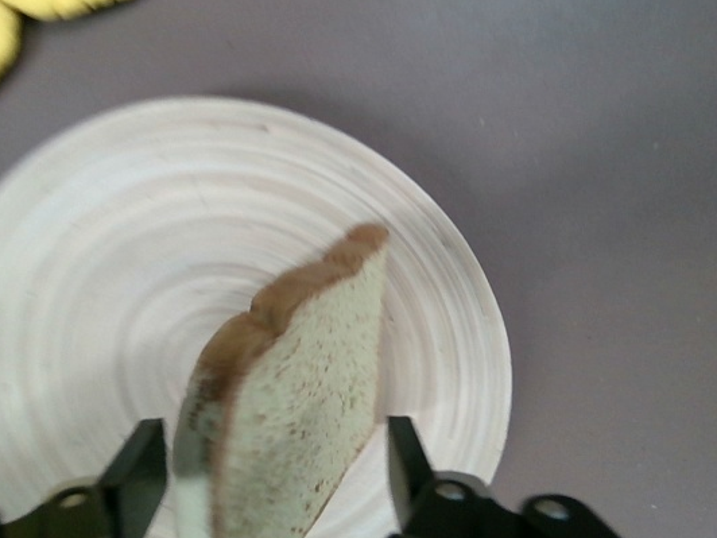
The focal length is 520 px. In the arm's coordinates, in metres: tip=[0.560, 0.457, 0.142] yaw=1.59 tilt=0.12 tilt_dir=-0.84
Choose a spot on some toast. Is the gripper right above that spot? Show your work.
Toast: at (287, 407)
Where the gripper would land: (276, 437)
Gap right in the image ~ 0.004 m
Gap up in the image ~ 0.012 m
Image right, in the arm's axes = (cos(yaw), sin(yaw)) = (cos(1.59), sin(1.59)) = (-0.019, 1.000)
Image up, in the arm's axes = (-sin(yaw), cos(yaw)) = (-1.000, -0.019)
Move = gap right * image right + gap up * image up = 0.004 * (-0.019, 1.000) + 0.012 * (-1.000, -0.019) = (-0.012, 0.004) m
Goal = tip + move = (0.560, 0.457) + (-0.012, 0.004) = (0.548, 0.461) m
Length of the move = sqrt((-0.012)**2 + 0.004**2) = 0.013 m
Lined up (within 0.02 m)? 0.013 < 0.02, so yes
